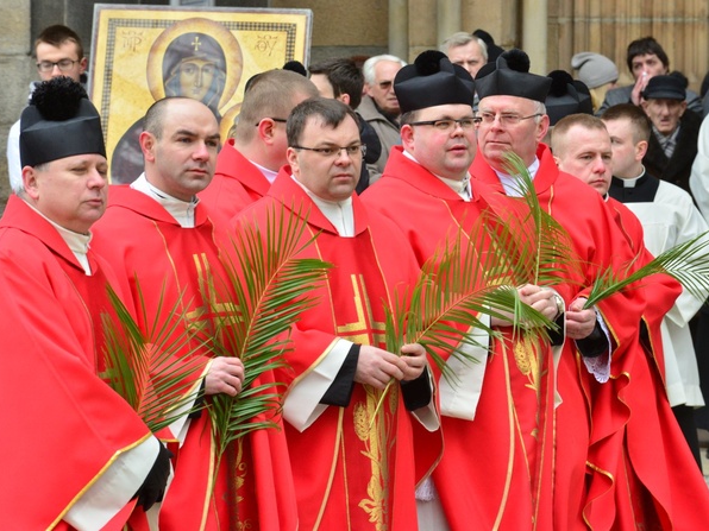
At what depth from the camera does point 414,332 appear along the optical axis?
29.3 ft

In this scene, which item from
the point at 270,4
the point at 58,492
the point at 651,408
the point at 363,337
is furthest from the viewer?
the point at 270,4

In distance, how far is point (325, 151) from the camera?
8.93 m

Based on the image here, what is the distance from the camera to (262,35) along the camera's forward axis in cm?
1307

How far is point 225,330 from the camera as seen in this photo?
8440 millimetres

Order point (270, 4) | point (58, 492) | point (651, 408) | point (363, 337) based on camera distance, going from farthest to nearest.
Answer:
point (270, 4)
point (651, 408)
point (363, 337)
point (58, 492)

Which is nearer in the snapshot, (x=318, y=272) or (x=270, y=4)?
(x=318, y=272)

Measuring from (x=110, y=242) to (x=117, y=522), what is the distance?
1.25 meters

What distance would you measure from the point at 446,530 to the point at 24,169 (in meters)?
2.56

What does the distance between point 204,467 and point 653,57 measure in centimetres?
814

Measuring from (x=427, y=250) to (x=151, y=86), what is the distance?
3539mm

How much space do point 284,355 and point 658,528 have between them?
2.77 meters

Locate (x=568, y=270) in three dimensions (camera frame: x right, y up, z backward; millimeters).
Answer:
(849, -19, -10215)

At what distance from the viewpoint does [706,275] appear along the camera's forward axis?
1044cm

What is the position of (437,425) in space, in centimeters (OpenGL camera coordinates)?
(30, -58, -928)

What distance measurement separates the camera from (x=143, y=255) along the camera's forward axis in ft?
27.9

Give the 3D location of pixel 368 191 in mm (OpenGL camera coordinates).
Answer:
(54, 291, -10146)

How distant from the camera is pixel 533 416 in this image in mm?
9835

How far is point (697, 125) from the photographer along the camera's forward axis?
596 inches

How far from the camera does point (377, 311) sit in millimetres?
9075

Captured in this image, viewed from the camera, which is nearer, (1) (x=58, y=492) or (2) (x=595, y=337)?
(1) (x=58, y=492)

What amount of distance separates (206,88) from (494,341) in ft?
12.1
